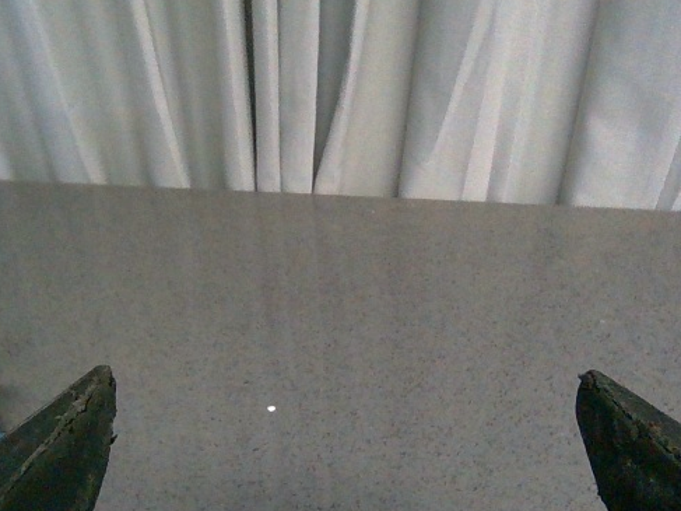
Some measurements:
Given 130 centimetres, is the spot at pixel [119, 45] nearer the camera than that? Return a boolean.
true
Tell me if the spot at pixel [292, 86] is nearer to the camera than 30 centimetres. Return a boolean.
false
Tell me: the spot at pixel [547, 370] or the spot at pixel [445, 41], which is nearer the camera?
the spot at pixel [547, 370]
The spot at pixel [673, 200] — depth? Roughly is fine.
~65 centimetres
